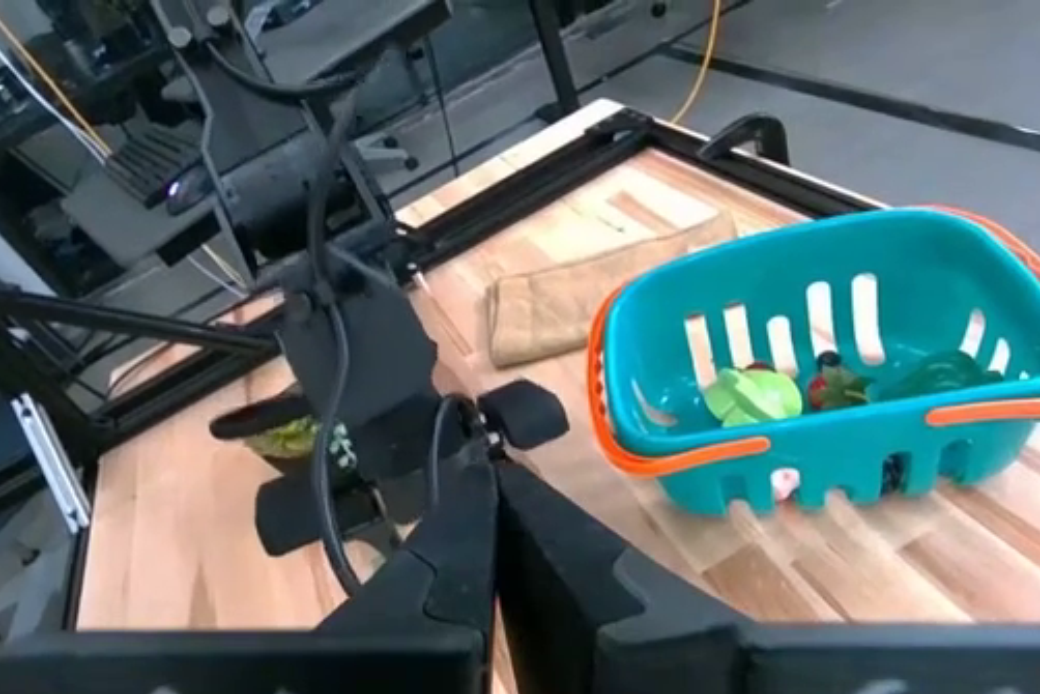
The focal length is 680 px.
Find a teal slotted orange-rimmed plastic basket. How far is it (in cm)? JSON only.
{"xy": [949, 268], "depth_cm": 39.6}
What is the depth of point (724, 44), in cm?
299.2
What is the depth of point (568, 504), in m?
0.09
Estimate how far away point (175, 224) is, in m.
1.08
